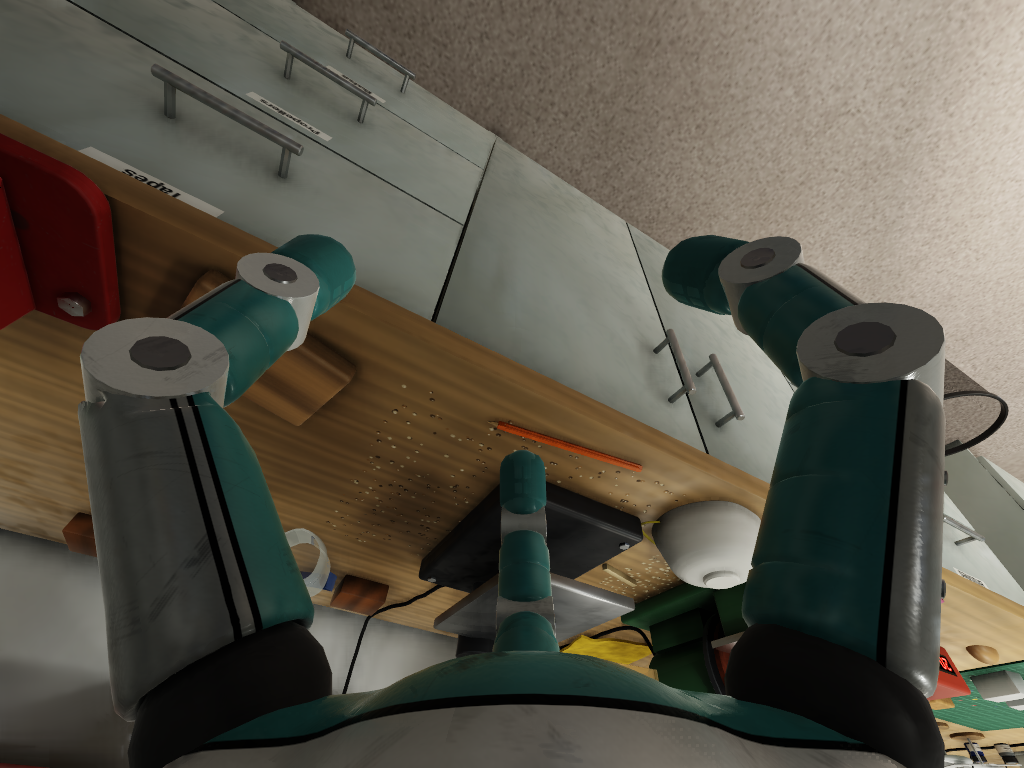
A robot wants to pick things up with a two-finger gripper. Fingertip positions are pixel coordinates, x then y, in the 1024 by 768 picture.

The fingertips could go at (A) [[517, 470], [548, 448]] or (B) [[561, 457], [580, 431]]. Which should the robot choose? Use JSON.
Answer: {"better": "B", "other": "misses"}

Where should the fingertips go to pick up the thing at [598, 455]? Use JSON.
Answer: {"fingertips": [[557, 457], [579, 429]]}

